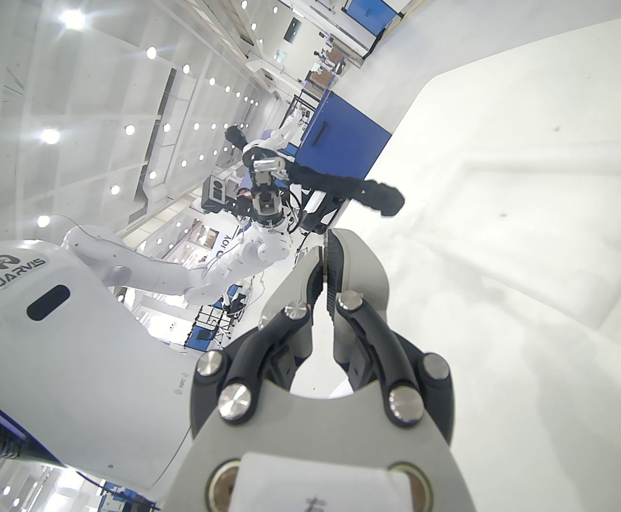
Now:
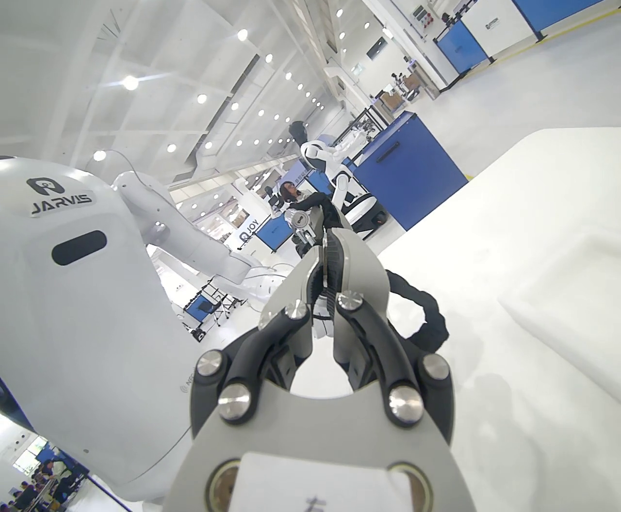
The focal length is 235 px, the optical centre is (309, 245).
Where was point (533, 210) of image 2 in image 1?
[433, 152]
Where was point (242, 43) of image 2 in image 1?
[154, 61]
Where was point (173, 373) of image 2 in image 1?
[166, 383]
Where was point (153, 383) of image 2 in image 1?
[150, 396]
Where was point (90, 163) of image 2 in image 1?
[37, 231]
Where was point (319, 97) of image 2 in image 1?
[251, 94]
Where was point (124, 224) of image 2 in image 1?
[81, 273]
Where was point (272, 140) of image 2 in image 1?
[217, 151]
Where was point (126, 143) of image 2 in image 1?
[68, 197]
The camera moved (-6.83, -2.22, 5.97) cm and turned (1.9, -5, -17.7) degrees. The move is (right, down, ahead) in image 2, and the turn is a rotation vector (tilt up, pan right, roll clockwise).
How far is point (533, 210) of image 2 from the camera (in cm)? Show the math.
Match in image 1: (433, 152)
Lens distortion: too large to triangulate
Depth ≈ 43.5 cm
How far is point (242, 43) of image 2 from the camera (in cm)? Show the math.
Match in image 1: (154, 61)
Lens distortion: too large to triangulate
Depth ≈ 401.5 cm
